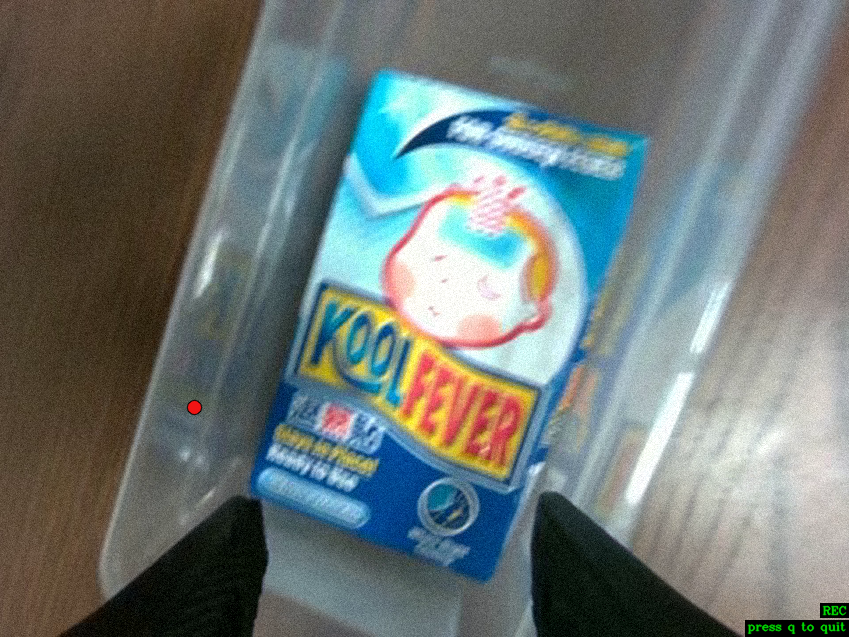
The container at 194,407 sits 19.3 cm from the gripper's fingertips.
